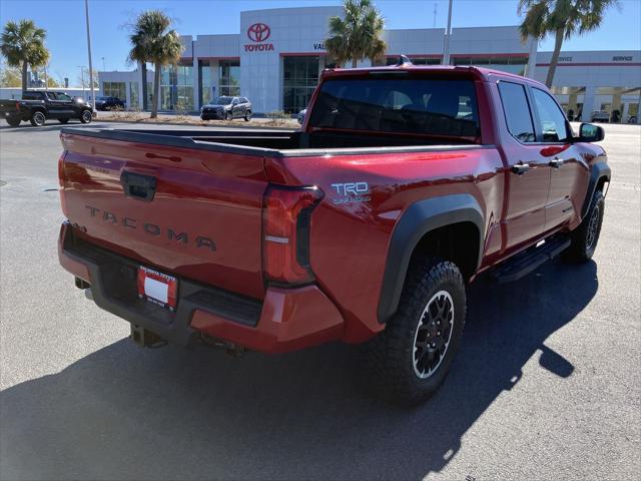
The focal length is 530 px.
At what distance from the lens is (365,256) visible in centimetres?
237

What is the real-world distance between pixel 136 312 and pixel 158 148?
83 centimetres

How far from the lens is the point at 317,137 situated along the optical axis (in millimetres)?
4512

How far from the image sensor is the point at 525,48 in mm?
46406

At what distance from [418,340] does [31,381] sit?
7.63 ft

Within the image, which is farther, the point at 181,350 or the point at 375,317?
the point at 181,350

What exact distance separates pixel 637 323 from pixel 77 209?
434cm

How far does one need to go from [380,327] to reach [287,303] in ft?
2.12

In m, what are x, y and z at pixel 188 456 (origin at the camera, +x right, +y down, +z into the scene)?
(-0.64, 1.04, 2.55)

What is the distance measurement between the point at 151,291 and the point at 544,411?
2.29 m

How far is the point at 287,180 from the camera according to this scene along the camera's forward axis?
205 cm

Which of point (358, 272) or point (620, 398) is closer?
point (358, 272)

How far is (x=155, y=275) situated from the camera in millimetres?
2605

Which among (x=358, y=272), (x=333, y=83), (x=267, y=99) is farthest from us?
(x=267, y=99)

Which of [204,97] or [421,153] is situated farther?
[204,97]

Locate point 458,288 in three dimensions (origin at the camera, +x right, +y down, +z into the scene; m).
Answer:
(0.83, 0.29, 3.16)

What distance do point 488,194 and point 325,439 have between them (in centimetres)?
176

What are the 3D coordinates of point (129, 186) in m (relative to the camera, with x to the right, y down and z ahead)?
(-0.94, -0.26, 2.60)

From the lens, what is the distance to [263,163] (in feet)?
6.79

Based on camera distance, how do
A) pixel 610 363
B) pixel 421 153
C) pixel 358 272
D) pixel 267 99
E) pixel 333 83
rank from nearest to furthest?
pixel 358 272 → pixel 421 153 → pixel 610 363 → pixel 333 83 → pixel 267 99

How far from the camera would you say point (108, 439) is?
2.66m

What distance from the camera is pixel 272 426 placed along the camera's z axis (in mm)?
2818

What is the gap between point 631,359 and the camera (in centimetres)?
372
